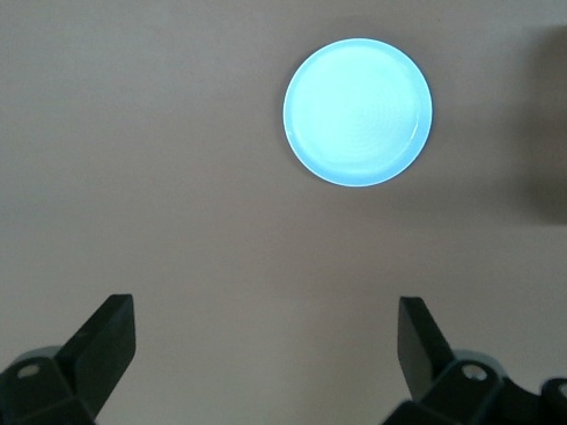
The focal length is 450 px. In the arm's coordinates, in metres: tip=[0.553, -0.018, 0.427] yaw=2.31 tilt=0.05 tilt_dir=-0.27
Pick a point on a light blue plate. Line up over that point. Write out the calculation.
Light blue plate: pixel (358, 97)
Going straight down, the gripper lands at: (300, 163)
Gap right in the image ≈ 0.076 m
Gap up in the image ≈ 0.081 m
Image right, in the arm's axes = (cos(yaw), sin(yaw)) = (cos(2.31), sin(2.31)) = (-0.674, 0.739)
Image up, in the arm's axes = (-sin(yaw), cos(yaw)) = (-0.739, -0.674)
Move = gap right * image right + gap up * image up = 0.076 * (-0.674, 0.739) + 0.081 * (-0.739, -0.674) = (-0.111, 0.002) m
Goal = tip + move = (0.553, -0.018) + (-0.111, 0.002) = (0.442, -0.016) m
Length of the move = sqrt((-0.111)^2 + 0.002^2) = 0.111 m
Already lined up (within 0.02 m)? 0.111 >= 0.02, so no
